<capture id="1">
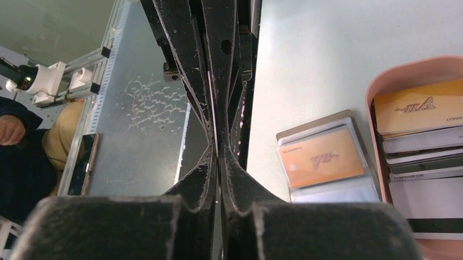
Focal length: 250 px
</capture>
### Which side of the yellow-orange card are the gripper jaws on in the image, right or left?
left

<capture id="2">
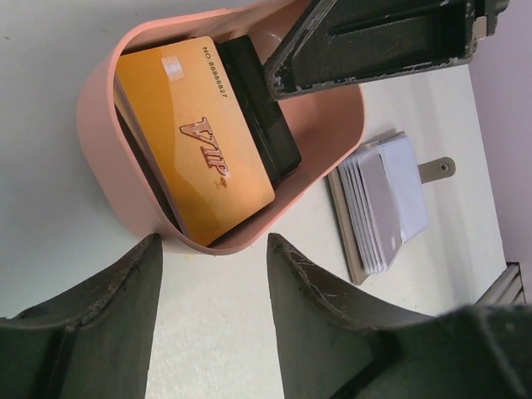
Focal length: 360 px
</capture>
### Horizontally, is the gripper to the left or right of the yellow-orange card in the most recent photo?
right

